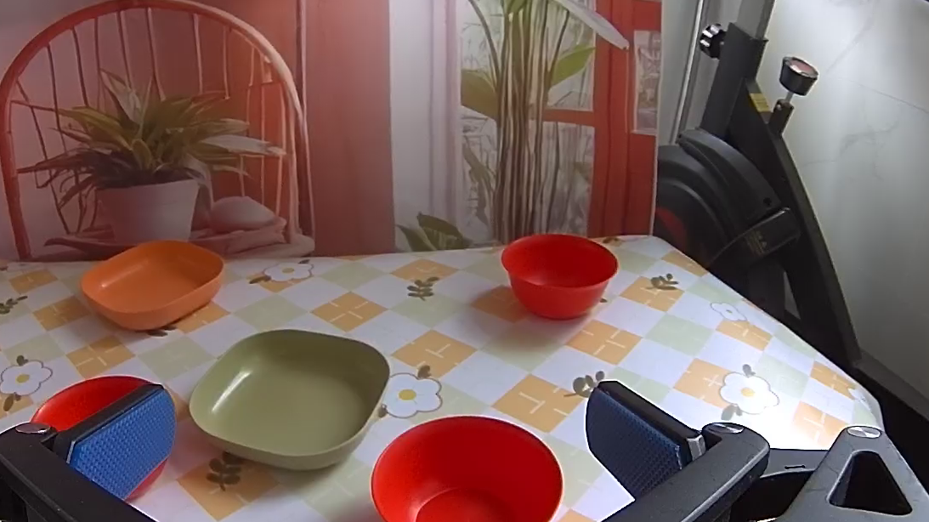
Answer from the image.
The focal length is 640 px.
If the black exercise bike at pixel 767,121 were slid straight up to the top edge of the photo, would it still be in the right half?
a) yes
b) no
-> a
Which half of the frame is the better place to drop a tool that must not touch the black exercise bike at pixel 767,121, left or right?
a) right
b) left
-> b
